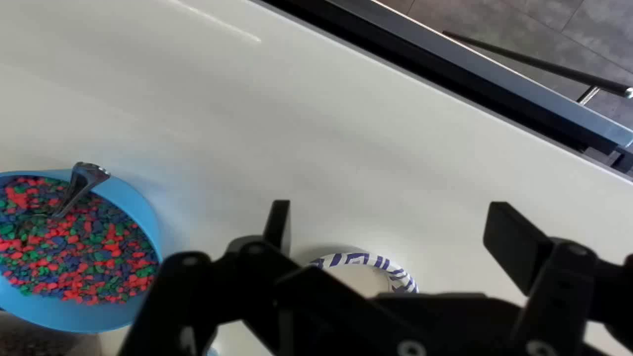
Find the depth of the surface at x=349, y=259. 35.3 cm
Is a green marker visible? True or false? False
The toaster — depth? This image doesn't seem to have a toaster in it.
I'd like the distance from the camera to the metal spoon. 26.9 cm
Estimate, in the real 3D scene, the distance from the surface at x=339, y=18 to the surface at x=103, y=301. 35.9 cm
